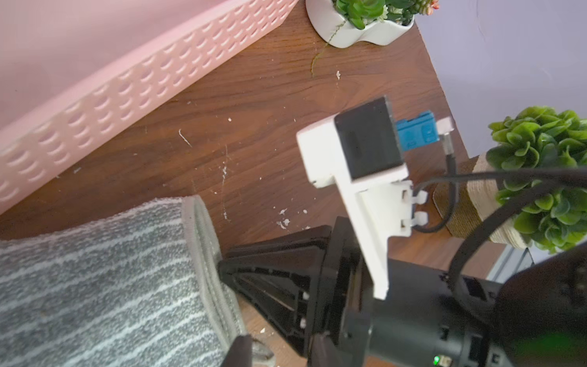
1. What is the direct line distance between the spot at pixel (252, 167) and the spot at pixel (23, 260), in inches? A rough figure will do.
Roughly 6 in
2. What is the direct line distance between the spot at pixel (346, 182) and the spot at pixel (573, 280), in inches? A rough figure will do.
Roughly 3 in
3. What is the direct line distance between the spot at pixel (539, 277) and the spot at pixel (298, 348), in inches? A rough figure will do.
Roughly 5 in
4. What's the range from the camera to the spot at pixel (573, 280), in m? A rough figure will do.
Roughly 0.10 m
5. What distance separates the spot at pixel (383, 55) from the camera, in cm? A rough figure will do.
Roughly 39 cm
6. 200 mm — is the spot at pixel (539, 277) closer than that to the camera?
Yes
